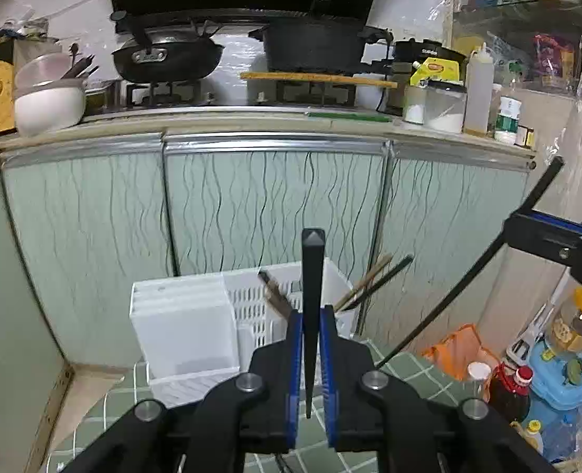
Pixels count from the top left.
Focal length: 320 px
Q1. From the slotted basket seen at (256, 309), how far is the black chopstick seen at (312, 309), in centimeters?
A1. 30.1 cm

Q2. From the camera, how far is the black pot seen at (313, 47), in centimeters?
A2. 71.6 cm

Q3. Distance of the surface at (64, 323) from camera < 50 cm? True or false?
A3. false

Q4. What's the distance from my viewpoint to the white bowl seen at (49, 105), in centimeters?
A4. 49.4 cm

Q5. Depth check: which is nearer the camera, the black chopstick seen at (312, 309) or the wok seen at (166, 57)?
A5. the black chopstick

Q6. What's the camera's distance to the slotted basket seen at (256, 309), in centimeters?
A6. 39.9 cm

